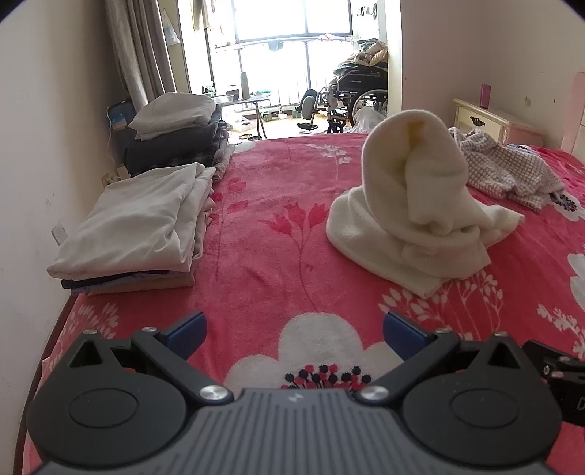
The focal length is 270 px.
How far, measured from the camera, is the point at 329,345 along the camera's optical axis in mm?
293

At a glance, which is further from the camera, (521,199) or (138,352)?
(521,199)

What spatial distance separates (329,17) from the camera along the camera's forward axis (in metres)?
2.306

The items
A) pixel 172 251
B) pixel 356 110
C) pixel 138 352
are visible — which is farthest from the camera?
pixel 356 110

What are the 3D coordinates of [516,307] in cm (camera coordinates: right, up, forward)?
(31.8, -8.3, 28.9)

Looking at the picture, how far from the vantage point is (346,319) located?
31.9cm

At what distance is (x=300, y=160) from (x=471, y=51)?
167.4cm

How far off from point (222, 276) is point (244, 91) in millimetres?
2045

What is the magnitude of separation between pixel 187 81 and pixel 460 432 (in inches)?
86.63

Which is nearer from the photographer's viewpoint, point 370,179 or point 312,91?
point 370,179

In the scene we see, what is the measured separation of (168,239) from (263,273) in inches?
5.64

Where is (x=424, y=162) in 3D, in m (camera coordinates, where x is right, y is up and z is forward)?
(0.177, 0.120, 0.332)

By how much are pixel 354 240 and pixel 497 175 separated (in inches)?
18.07

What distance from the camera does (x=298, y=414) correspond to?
54mm

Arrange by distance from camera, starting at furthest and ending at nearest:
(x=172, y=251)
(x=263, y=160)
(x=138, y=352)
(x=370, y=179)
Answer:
(x=263, y=160) → (x=370, y=179) → (x=172, y=251) → (x=138, y=352)

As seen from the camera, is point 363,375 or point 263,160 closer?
point 363,375

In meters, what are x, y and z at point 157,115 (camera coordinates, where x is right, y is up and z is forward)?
(-0.365, 0.356, 0.591)

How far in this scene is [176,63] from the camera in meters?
1.493

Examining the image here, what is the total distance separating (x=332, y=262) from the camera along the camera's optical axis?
0.396 meters

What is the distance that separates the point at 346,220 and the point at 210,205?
0.857ft

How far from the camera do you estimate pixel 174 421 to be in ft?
0.156

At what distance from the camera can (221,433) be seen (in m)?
0.046

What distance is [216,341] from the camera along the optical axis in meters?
0.305
